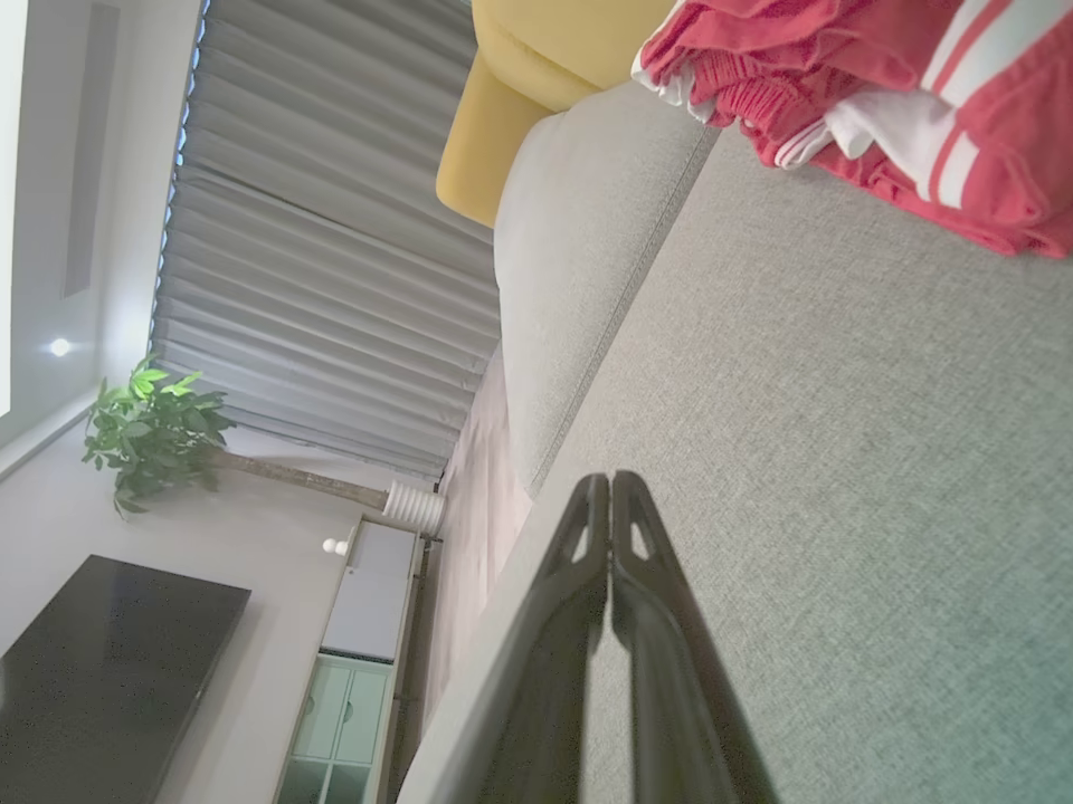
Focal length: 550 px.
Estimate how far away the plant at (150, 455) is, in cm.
296.3
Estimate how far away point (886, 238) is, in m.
0.180
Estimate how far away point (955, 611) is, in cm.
12.8
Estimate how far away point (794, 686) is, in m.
0.160
